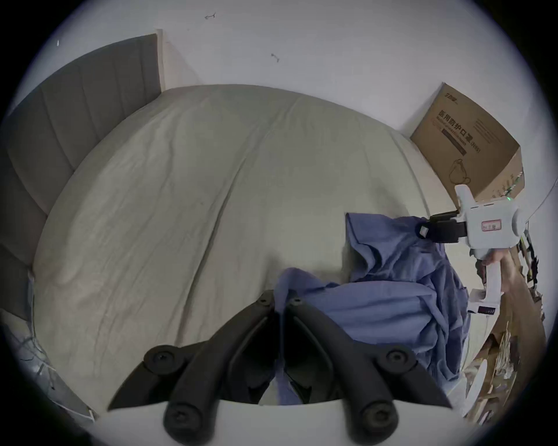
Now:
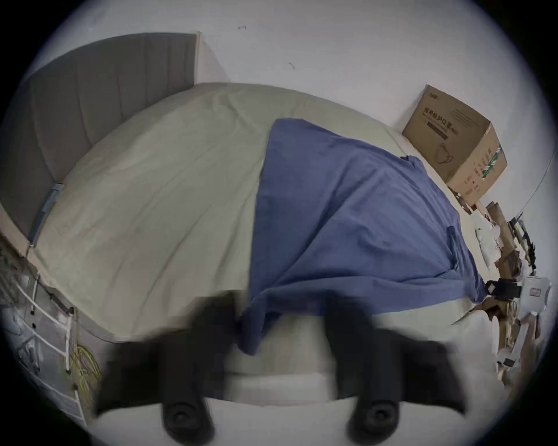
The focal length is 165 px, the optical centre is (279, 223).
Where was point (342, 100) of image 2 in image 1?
[340, 99]
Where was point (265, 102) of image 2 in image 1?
[224, 126]
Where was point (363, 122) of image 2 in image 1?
[365, 134]
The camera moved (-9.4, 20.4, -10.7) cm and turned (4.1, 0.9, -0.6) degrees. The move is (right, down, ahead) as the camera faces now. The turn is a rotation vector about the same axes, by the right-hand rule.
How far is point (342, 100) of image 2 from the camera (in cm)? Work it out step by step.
In image 1: (340, 99)
Lens distortion: too large to triangulate
Depth ≈ 81.9 cm
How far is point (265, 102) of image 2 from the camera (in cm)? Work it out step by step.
In image 1: (224, 126)
Lens distortion: too large to triangulate
Depth ≈ 48.1 cm
